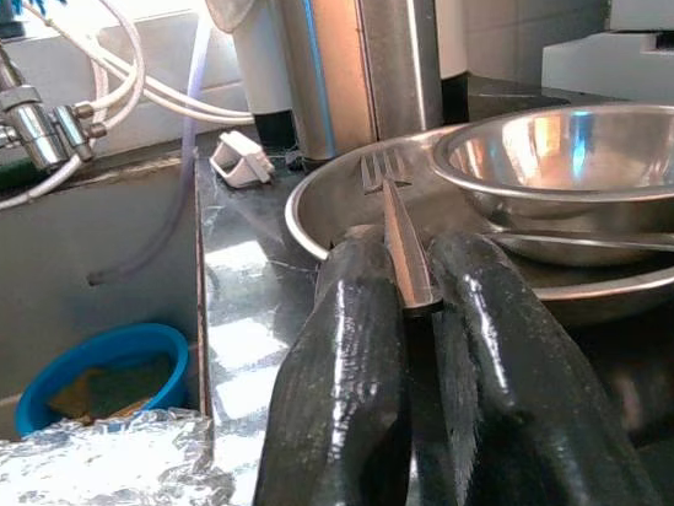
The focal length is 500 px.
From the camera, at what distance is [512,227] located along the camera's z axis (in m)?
0.180

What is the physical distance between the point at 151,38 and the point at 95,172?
143 millimetres

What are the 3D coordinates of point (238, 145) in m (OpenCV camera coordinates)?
(-0.073, -0.080, 0.368)

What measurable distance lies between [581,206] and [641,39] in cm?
36.4

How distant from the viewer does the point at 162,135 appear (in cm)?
51.9

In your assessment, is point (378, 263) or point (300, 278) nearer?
point (378, 263)

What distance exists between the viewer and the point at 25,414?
17.88 inches

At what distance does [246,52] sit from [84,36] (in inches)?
5.74

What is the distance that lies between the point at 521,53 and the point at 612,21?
0.165 metres

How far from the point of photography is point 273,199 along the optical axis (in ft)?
1.058

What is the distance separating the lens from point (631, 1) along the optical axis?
16.50 inches

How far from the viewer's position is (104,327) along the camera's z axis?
540 mm

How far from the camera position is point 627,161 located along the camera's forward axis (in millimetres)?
206

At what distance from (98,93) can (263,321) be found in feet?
1.290

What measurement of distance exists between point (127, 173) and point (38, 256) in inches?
4.81

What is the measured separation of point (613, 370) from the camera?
5.88 inches

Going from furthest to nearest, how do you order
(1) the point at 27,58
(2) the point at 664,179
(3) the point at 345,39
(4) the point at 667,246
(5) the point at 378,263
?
(1) the point at 27,58 > (3) the point at 345,39 > (2) the point at 664,179 > (4) the point at 667,246 > (5) the point at 378,263

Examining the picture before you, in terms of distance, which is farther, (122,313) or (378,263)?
(122,313)

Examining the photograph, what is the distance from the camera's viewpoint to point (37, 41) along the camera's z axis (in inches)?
18.12

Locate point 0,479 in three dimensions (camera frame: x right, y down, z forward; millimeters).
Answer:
(-81, 54, 118)

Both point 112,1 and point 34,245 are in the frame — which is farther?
point 34,245

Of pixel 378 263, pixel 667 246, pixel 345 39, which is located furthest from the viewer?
pixel 345 39

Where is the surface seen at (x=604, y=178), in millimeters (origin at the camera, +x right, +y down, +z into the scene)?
(115, -32, 209)
